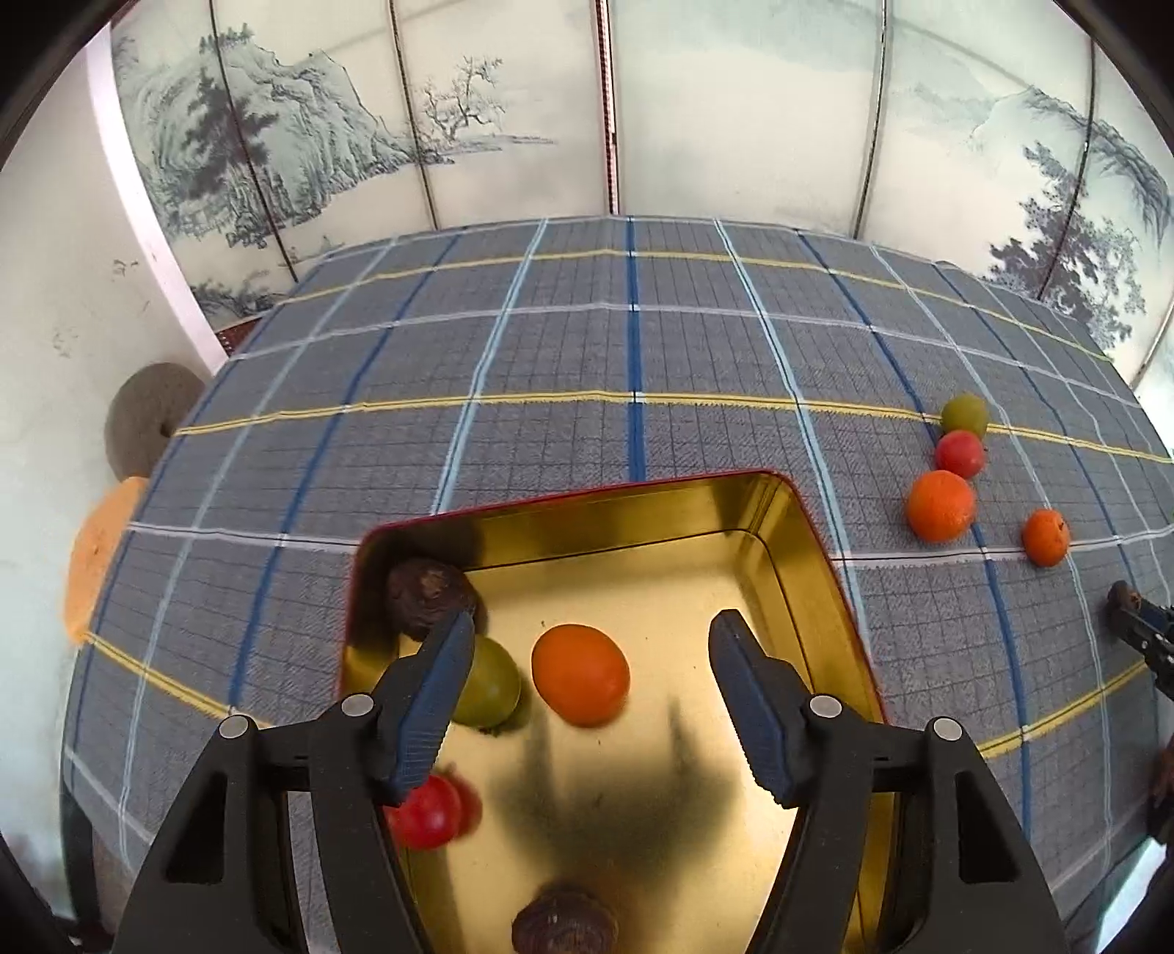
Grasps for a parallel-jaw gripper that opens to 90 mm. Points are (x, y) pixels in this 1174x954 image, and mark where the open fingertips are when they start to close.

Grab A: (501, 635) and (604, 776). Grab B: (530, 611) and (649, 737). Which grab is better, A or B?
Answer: B

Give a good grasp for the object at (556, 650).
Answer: [[513, 702], [649, 655]]

